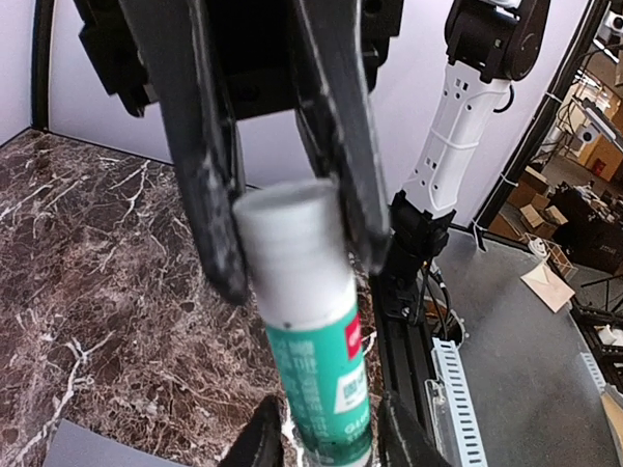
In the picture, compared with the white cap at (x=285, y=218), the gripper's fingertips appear lower.
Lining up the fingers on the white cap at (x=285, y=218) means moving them 1 cm to the left and 7 cm up.
